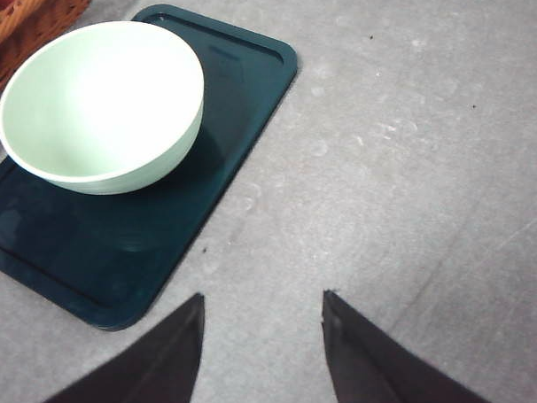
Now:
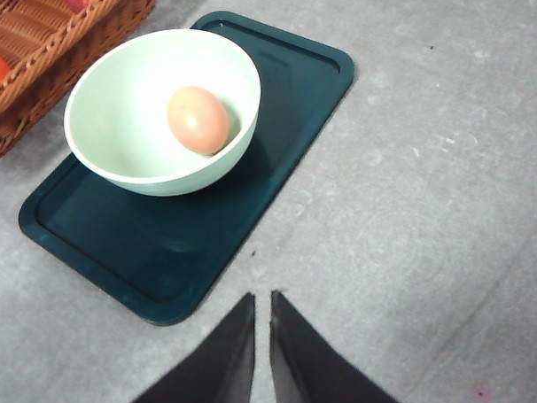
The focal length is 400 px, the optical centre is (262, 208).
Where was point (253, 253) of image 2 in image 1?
[205, 250]
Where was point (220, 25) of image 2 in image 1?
[160, 18]
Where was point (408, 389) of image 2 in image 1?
hidden
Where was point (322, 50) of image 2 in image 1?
[265, 42]
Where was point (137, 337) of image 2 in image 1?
[87, 345]
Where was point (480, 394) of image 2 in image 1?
hidden
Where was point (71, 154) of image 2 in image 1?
[7, 157]
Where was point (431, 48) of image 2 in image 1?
[371, 38]
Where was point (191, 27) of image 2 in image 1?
[130, 20]
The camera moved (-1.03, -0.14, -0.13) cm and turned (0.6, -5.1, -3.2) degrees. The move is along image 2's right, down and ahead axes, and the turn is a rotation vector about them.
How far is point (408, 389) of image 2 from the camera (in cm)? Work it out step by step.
Same point in image 1: hidden, so can't triangulate
Depth ~ 23.3 cm
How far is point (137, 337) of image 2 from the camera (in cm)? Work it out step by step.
Same point in image 1: (87, 345)
Lens distortion: small
With the camera's turn undone = (87, 345) rotated by (-0.6, 5.1, 3.2) degrees = (120, 336)
Shift in x = 120 - 137 = -17 px
Pixels from centre = 120 - 262 = -142 px
Depth = (focal length * move right - pixels from centre * move ahead) / shift = (400 * (-1.03) - (-142) * (-0.13)) / (-17) = (-412 - 18.46) / (-17) = -430.46 / (-17) = 25.3 cm
